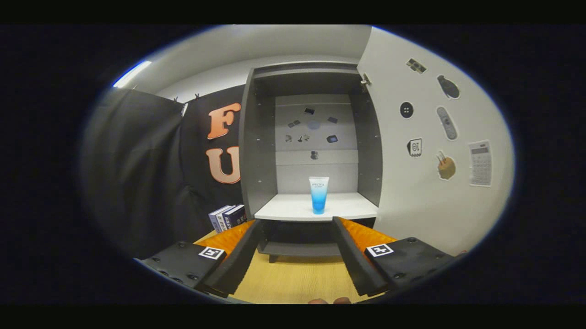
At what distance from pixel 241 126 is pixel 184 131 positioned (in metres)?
0.901

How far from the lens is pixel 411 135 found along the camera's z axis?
21.5cm

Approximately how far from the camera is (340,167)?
67.2cm

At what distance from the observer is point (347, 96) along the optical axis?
0.625 meters

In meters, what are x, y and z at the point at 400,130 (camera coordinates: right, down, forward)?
(0.219, -0.096, 0.248)

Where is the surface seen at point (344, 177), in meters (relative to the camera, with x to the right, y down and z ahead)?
(0.223, 0.035, 0.675)

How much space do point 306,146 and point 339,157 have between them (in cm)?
16.3

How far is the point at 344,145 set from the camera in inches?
26.20

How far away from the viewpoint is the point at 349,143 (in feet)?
2.165

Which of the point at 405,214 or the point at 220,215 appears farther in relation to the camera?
the point at 220,215

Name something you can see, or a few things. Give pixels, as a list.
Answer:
- wooden tabletop (293, 278)
- grey cabinet (259, 150)

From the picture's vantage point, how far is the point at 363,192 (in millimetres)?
562

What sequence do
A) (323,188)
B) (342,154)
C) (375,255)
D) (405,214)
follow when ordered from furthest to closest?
(342,154) → (323,188) → (405,214) → (375,255)

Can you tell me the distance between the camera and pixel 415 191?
21.6cm

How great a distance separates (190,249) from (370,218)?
460 millimetres

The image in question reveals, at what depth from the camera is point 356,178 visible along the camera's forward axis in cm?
66.4

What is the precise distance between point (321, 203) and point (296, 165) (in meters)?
0.327

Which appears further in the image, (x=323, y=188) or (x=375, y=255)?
(x=323, y=188)
